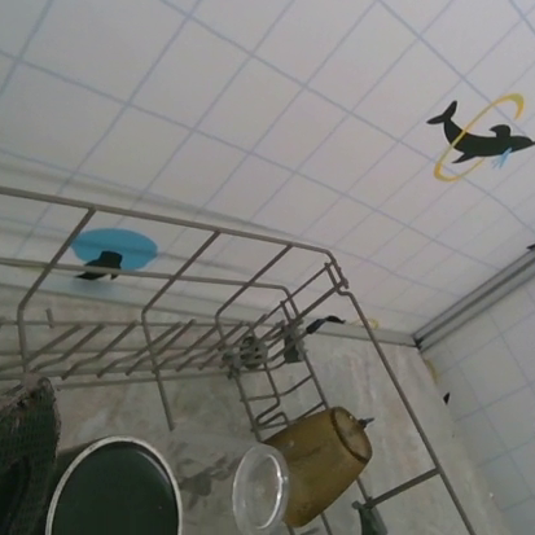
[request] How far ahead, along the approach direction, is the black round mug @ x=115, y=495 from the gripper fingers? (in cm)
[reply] 9.1 centimeters
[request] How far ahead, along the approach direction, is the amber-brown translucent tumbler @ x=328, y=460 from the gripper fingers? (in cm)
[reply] 19.5 centimeters
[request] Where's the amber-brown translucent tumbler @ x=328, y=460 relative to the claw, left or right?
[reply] right
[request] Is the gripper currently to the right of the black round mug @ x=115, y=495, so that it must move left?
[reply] yes
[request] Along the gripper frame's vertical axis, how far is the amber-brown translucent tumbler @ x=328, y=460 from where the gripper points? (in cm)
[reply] down by 26.7 centimeters
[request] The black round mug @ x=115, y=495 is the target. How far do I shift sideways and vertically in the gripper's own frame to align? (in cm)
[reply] left by 9.0 centimeters, then down by 16.0 centimeters
